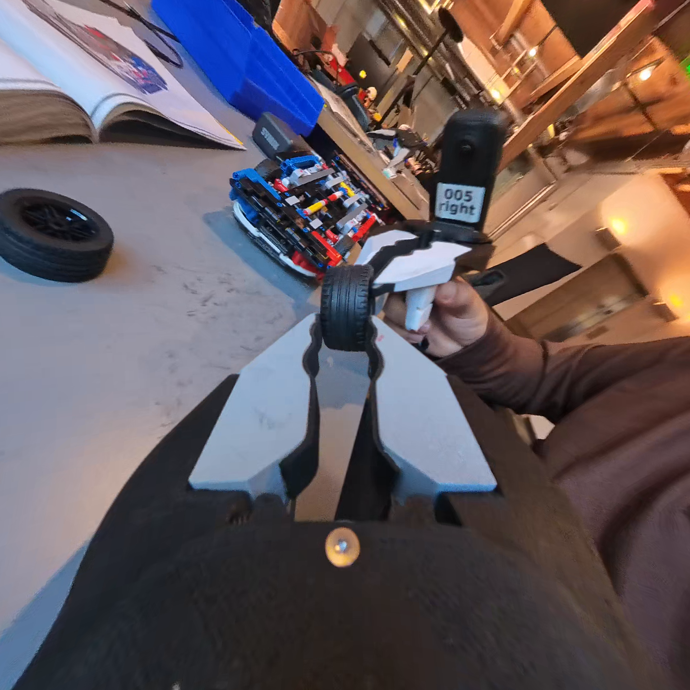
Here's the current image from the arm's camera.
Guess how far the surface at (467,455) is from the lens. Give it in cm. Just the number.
6.9
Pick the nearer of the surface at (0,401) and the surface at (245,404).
surface at (245,404)
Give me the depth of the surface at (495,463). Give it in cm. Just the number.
6.8
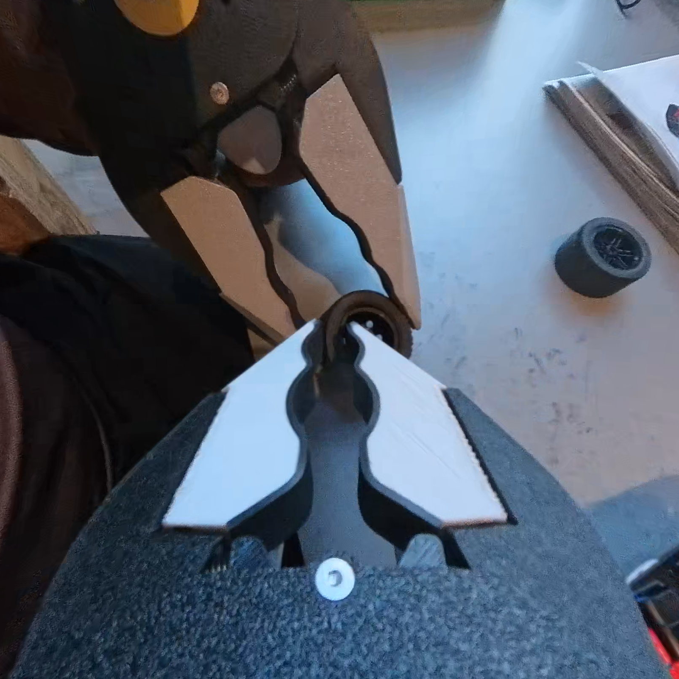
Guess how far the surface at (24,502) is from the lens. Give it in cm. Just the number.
16.1
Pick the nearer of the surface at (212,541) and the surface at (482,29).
surface at (212,541)
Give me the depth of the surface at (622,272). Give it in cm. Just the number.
19.1
